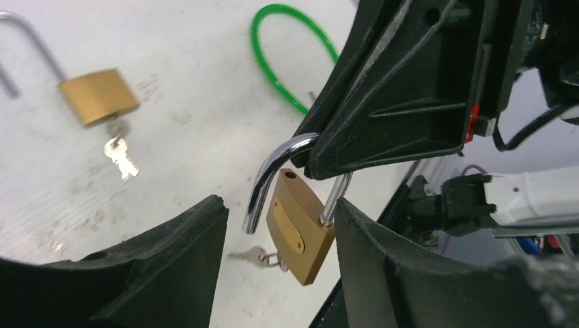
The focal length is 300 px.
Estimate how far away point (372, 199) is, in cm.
50.9
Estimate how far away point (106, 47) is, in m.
0.32
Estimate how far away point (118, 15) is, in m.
0.34
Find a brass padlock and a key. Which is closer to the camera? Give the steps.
Brass padlock: pixel (301, 229), depth ≈ 18.1 cm
Key: pixel (121, 159), depth ≈ 30.2 cm
Comparison: 18.1 < 30.2
Answer: brass padlock
